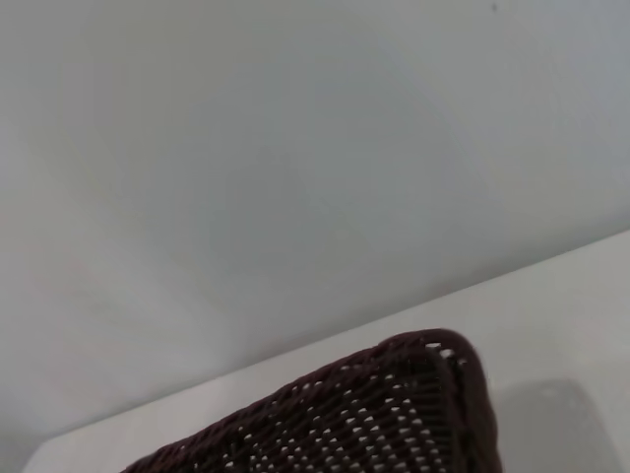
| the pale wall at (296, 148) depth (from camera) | 15.4 inches |
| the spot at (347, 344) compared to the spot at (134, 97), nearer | The spot at (134, 97) |
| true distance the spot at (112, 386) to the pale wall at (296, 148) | 14.0 inches |
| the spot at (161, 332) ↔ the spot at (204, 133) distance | 8.6 inches |
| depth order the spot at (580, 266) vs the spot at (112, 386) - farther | The spot at (112, 386) |
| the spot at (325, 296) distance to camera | 18.7 inches |
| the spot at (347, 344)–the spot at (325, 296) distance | 1.7 inches |
